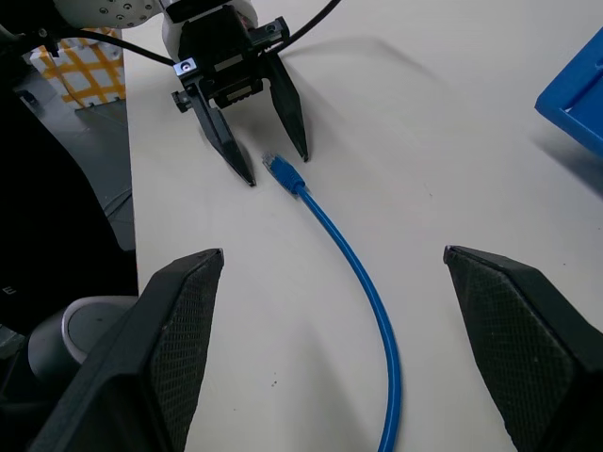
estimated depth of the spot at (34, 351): 33.1 cm
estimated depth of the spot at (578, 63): 19.3 cm
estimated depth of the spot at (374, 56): 30.3 cm
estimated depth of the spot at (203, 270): 8.6 cm
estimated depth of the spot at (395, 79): 28.2 cm
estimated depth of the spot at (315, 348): 17.8 cm
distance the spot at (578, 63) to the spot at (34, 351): 45.3 cm
